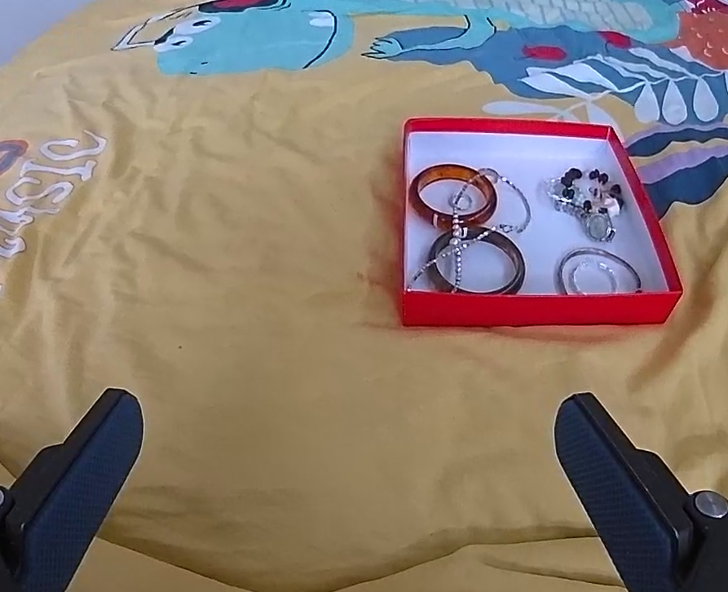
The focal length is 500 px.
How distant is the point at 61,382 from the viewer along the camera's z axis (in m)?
0.32

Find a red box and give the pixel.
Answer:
(533, 308)

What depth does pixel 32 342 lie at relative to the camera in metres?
0.35

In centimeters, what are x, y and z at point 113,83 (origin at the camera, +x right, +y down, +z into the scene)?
(-38.2, -31.8, 64.8)

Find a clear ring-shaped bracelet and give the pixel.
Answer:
[597,273]

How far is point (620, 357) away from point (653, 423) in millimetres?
52

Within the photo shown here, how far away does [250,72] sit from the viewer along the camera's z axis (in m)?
0.62

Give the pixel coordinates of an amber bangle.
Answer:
(452, 192)

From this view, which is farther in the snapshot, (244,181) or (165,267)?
(244,181)

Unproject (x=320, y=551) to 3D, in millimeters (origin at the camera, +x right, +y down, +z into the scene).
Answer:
(-23, 143, 254)

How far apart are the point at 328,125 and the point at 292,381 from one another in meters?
0.31

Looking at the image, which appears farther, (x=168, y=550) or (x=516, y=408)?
(x=516, y=408)

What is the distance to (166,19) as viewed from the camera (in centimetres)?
83.5

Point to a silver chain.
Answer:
[462, 238]

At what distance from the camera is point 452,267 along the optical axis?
37.3 centimetres

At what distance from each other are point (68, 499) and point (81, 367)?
305 mm

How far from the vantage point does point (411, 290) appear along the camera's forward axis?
327 mm

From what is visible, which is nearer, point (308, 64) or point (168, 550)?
point (168, 550)

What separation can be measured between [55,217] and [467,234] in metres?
0.41

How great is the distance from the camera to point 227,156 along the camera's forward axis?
0.50m

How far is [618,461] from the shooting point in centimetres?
8.2
